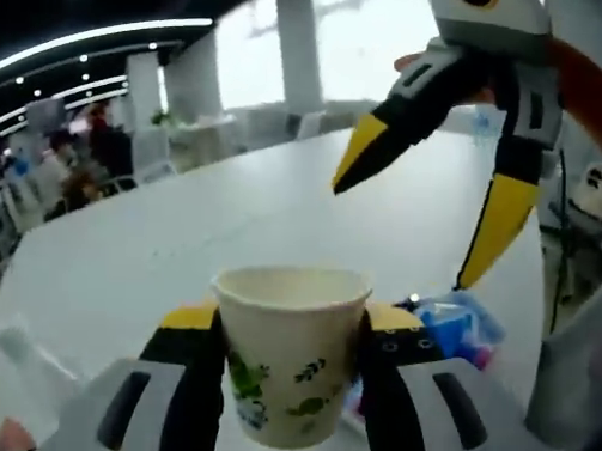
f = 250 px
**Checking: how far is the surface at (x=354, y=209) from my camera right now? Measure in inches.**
22.2

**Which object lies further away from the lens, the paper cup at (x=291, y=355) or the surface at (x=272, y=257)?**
surface at (x=272, y=257)

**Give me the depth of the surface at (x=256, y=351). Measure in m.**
0.078

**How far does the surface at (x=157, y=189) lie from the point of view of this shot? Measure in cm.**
80.9

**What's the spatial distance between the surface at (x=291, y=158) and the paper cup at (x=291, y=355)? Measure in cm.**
100.1

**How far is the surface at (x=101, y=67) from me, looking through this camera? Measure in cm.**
332.0

